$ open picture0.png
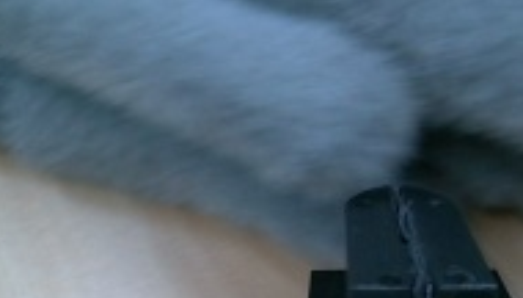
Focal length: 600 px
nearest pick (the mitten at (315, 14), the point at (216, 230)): the mitten at (315, 14)
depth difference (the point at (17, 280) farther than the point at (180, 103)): 0.05 m
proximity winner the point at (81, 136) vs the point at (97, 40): the point at (97, 40)
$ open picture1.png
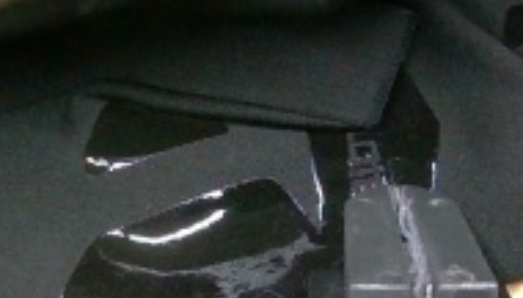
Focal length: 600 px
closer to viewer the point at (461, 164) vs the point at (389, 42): the point at (461, 164)
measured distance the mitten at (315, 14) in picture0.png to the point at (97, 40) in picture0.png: 0.05 m
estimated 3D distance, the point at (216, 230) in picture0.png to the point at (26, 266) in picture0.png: 0.05 m
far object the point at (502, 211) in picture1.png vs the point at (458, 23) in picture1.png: the point at (458, 23) in picture1.png
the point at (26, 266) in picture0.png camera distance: 0.16 m
